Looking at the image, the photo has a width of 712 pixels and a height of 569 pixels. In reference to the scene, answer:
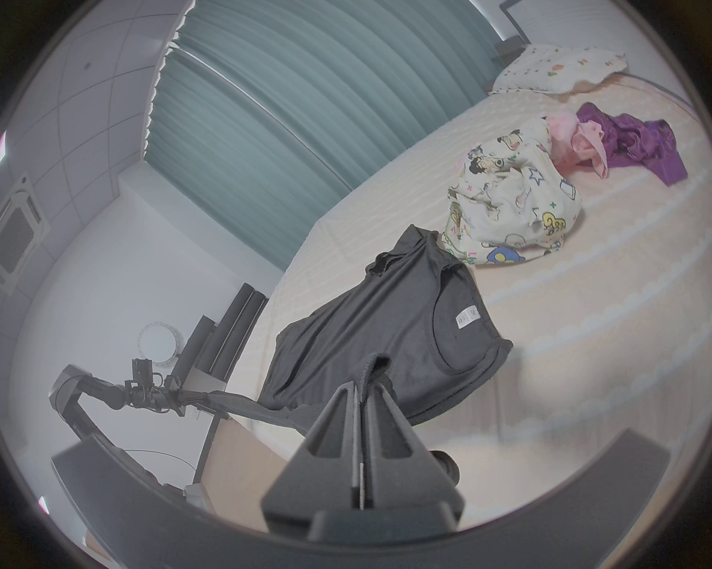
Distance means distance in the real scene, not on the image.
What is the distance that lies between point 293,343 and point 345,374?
0.824 ft

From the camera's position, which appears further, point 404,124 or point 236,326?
point 236,326

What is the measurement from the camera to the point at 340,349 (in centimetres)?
35.6

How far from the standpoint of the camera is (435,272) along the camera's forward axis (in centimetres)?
28.1

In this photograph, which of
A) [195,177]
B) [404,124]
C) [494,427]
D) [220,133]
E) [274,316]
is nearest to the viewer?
[494,427]

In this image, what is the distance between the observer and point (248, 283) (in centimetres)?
237.9

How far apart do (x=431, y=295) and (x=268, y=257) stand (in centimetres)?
282.3

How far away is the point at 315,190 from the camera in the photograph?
1764 millimetres

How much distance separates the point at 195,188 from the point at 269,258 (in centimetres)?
141.5

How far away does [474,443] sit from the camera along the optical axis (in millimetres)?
133

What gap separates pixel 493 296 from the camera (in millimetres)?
214

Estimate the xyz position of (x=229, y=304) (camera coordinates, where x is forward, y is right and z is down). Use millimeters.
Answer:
(2134, -1582, 247)

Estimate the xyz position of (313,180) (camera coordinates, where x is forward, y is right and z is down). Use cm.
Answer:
(167.8, -40.4, -99.6)

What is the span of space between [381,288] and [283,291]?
0.719 metres

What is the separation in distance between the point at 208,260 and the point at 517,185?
9.085 feet

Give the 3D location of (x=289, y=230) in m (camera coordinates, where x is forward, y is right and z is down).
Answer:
(2.238, -0.808, -0.665)

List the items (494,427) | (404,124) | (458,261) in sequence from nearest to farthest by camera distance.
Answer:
1. (494,427)
2. (458,261)
3. (404,124)

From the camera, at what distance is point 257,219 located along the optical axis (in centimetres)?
215.1

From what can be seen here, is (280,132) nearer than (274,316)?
No

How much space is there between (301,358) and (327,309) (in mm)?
136

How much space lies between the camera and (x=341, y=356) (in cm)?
34.5

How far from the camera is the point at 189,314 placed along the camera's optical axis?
176.5 centimetres

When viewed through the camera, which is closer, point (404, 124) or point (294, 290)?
point (294, 290)
